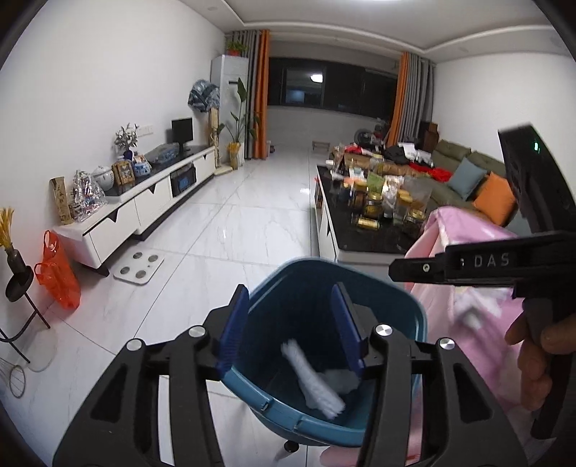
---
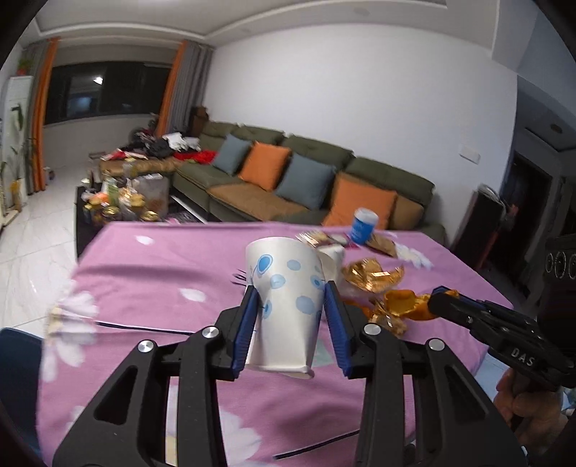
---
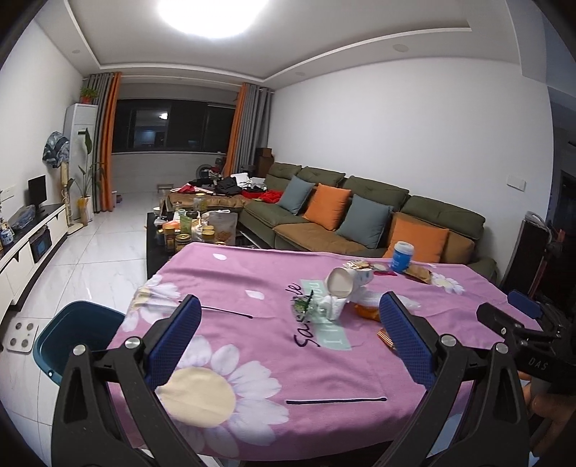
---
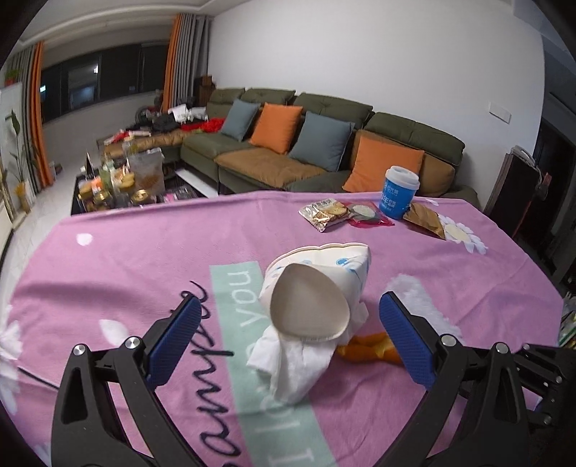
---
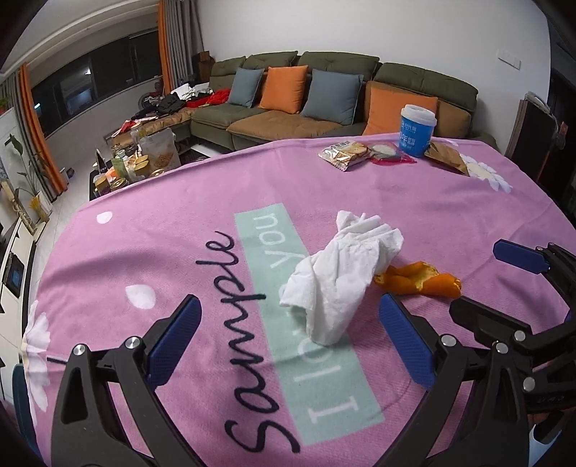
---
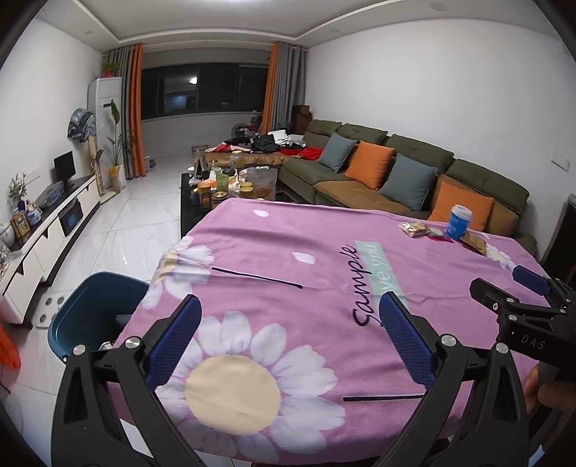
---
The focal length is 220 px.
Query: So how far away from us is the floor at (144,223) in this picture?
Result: around 177 centimetres
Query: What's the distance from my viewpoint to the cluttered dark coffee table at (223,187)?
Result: around 119 centimetres
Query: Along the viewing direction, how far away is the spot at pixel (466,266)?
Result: around 33 centimetres
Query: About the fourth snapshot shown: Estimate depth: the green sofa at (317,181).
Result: around 121 centimetres
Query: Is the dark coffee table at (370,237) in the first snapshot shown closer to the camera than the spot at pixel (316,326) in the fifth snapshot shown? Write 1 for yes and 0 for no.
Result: 0
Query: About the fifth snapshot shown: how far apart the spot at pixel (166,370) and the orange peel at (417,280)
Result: around 16 centimetres
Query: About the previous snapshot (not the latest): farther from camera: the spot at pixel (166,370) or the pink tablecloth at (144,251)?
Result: the pink tablecloth at (144,251)
